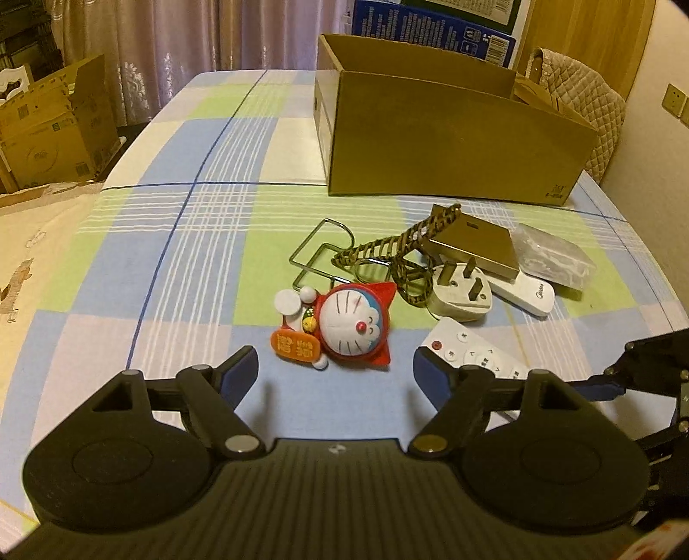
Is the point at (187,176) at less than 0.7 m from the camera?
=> Yep
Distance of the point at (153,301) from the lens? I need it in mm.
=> 216 mm
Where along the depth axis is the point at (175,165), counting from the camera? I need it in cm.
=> 33.6 cm
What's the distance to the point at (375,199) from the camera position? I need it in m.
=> 0.323 m
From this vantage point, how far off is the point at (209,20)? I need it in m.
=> 1.009 m
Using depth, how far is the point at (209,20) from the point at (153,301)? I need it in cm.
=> 145.5 cm
